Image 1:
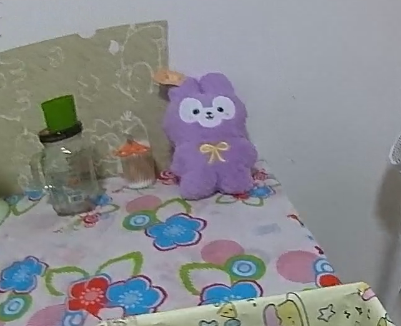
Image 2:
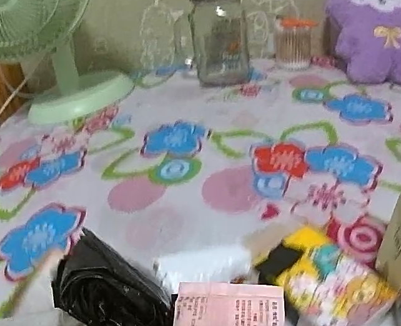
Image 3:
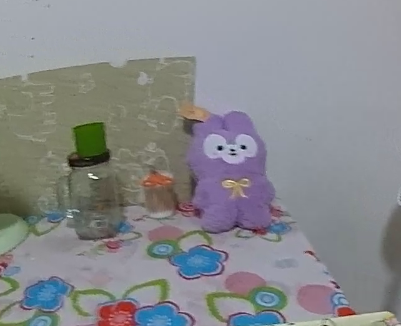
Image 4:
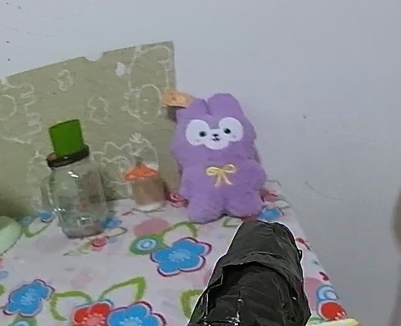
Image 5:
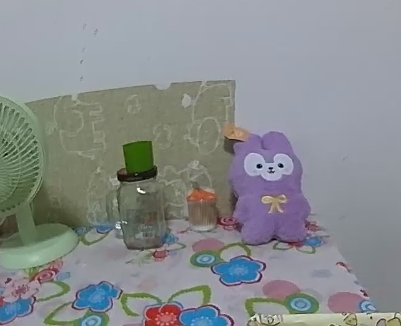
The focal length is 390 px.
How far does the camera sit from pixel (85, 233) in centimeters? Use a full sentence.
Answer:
The camera is separated from pixel (85, 233) by 76.3 centimetres.
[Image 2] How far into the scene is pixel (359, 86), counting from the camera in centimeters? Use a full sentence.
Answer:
From the lens, pixel (359, 86) is about 49.5 centimetres away.
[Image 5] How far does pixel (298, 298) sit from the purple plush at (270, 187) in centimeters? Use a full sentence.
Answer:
A straight line from the purple plush at (270, 187) to pixel (298, 298) would be 22.9 centimetres long.
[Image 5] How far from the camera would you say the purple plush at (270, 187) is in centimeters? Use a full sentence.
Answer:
From the look of it, the purple plush at (270, 187) is 66.5 centimetres from the camera.
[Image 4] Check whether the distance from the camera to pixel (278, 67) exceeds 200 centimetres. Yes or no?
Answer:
No
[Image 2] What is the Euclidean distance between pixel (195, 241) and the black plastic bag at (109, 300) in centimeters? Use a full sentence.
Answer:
The Euclidean distance from pixel (195, 241) to the black plastic bag at (109, 300) measures 15.7 centimetres.
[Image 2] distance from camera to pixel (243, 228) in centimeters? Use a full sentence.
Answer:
From the lens, pixel (243, 228) is about 27.5 centimetres away.
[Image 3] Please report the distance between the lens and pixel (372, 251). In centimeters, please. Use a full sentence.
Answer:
In camera coordinates, pixel (372, 251) has a depth of 83.8 centimetres.
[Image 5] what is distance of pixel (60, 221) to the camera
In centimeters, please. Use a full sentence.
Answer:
Seen from the camera, pixel (60, 221) lies at a depth of 81.0 centimetres.
